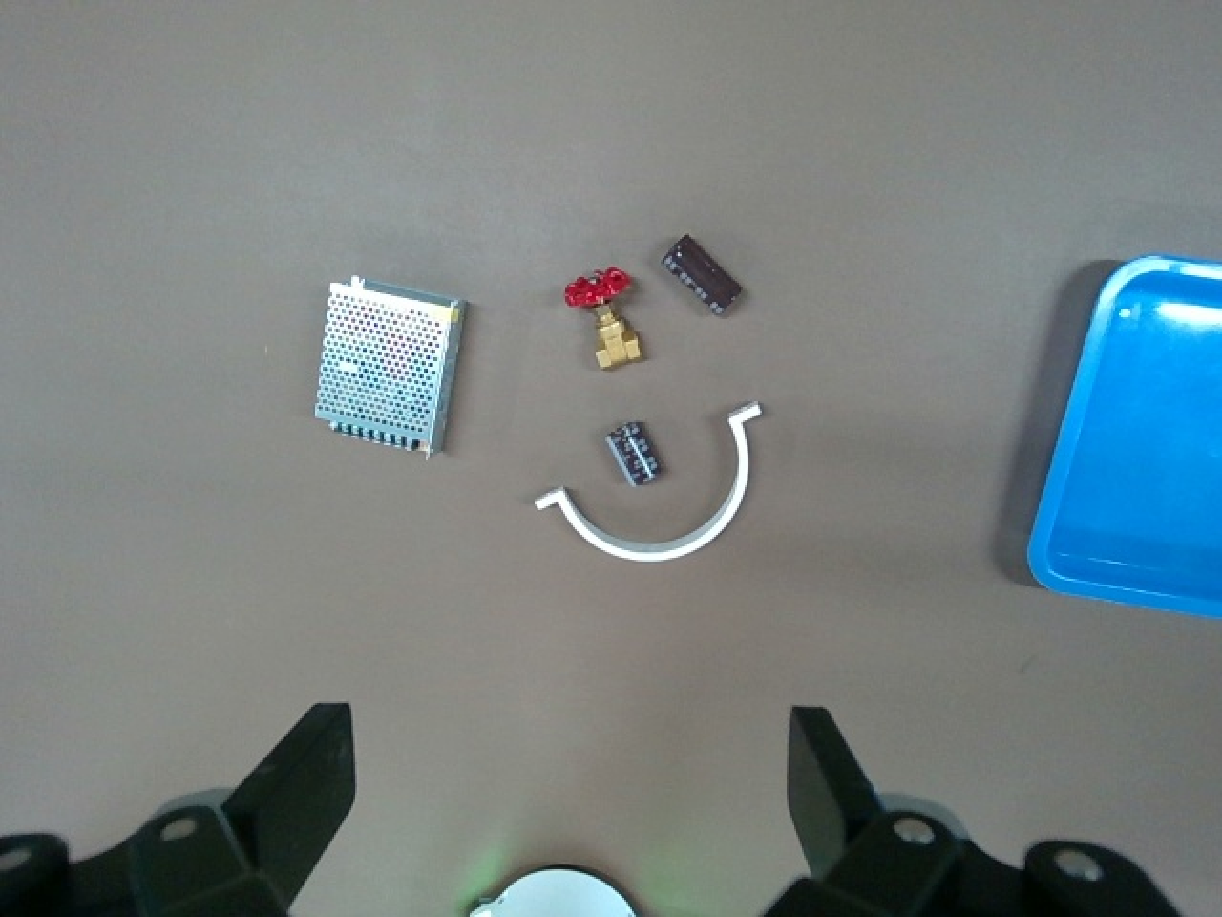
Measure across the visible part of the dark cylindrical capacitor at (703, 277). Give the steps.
True span ~ 6.4 cm
Edge pixels: (671, 246), (732, 304)
Span in the image = sqrt((732 - 671)**2 + (304 - 246)**2) = 84 px
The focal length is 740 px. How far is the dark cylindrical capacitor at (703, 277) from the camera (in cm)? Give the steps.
Depth = focal length * true span / span in the image = 740 * 6.4 / 84 = 56.4 cm
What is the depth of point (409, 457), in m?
0.639
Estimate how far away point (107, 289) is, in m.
0.629
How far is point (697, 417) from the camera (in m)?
0.612
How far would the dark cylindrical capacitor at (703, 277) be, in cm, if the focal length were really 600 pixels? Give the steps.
Depth = focal length * true span / span in the image = 600 * 6.4 / 84 = 45.7 cm
